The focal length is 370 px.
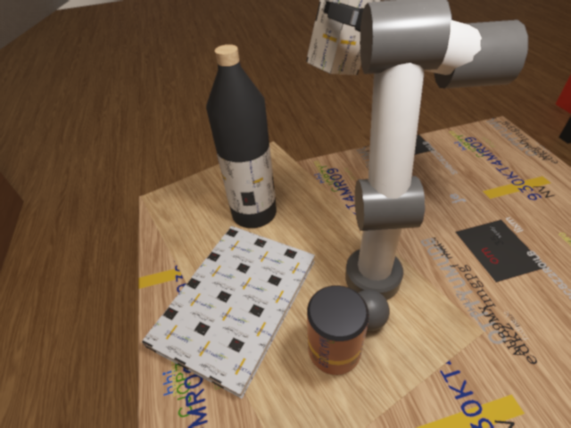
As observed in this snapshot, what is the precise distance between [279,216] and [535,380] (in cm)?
45.6

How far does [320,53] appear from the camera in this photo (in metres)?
0.67

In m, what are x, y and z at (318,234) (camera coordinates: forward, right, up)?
(0.664, 0.059, -0.038)

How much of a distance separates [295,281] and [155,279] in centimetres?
23.8

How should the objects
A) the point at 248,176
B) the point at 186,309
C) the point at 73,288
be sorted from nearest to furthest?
the point at 186,309 < the point at 248,176 < the point at 73,288

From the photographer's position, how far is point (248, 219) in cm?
66.6

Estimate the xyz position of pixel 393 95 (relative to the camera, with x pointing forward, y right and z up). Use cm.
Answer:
(37.9, 11.2, 12.2)

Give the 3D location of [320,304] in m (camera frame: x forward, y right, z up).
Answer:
(0.443, 0.043, -0.109)

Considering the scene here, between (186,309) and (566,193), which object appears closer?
(186,309)

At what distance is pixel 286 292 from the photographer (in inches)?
22.20

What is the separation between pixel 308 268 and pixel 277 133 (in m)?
1.62

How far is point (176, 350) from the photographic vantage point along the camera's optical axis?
0.51 metres

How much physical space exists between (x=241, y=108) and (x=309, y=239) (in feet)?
0.86

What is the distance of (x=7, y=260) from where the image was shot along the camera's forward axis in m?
1.57

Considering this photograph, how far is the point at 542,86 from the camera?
230.8cm

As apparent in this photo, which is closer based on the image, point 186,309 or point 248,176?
point 186,309

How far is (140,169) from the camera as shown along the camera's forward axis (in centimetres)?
195.9

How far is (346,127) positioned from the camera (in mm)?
2119

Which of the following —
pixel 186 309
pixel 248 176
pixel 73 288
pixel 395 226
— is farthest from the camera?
pixel 73 288

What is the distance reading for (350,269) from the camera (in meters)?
0.57

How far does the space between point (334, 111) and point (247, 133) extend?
5.991ft

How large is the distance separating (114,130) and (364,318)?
2.23 meters
